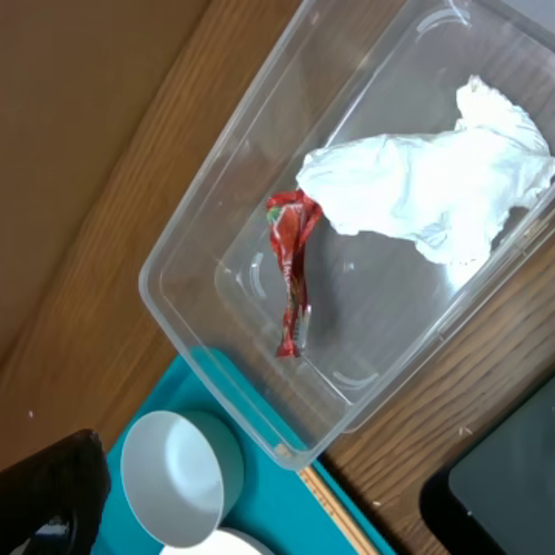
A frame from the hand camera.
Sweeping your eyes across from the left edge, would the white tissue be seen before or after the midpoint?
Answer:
after
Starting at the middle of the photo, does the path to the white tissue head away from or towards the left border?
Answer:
away from
